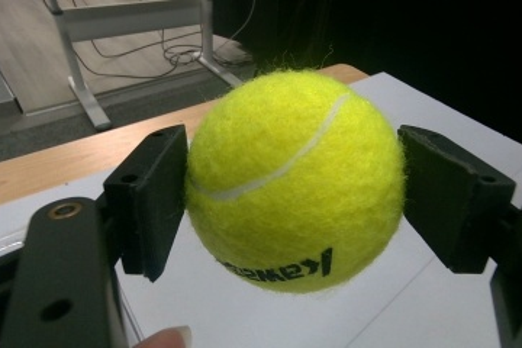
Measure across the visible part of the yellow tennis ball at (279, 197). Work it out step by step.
True span: about 6.5 cm
Opposite edges: (218, 259), (371, 105)
Span in pixels = sqrt((371 - 218)^2 + (259 - 105)^2) = 217 px
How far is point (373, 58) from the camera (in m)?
1.459
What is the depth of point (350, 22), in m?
1.470
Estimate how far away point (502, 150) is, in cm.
49.4
